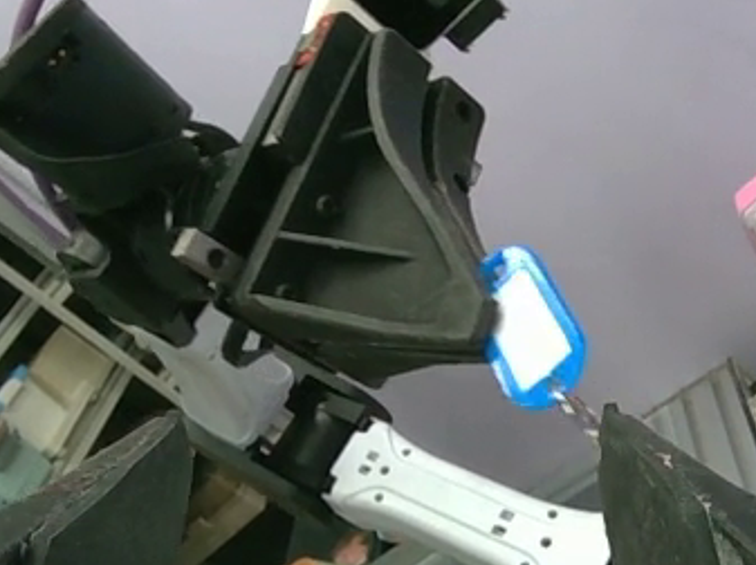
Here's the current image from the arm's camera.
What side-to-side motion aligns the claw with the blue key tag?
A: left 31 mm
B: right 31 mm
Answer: B
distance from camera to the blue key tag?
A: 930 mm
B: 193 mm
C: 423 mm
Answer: B
